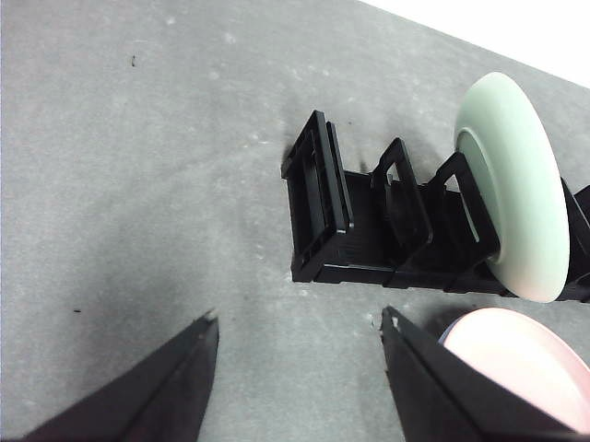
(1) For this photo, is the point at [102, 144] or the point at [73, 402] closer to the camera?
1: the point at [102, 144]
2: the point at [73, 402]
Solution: 2
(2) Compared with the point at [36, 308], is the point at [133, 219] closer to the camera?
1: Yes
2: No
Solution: 2
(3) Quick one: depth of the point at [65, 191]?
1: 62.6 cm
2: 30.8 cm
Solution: 2
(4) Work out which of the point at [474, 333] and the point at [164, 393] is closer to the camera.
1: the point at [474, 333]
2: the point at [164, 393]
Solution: 2
